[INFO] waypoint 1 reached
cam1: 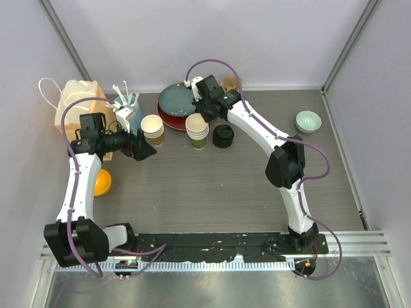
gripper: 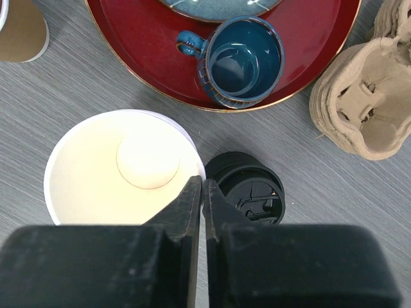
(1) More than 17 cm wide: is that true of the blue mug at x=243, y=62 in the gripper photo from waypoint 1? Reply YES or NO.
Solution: NO.
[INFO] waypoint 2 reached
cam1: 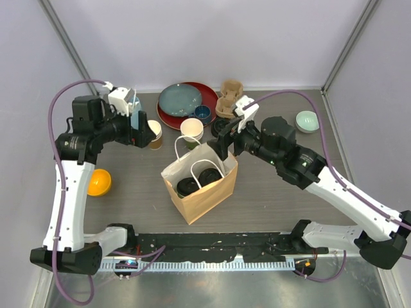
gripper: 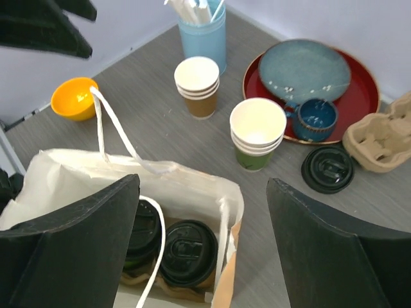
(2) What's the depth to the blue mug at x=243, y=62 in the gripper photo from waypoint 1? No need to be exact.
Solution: The camera is 29 cm from the blue mug at x=243, y=62 in the gripper photo from waypoint 1.
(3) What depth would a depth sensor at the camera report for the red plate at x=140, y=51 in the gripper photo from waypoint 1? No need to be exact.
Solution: Approximately 28 cm.
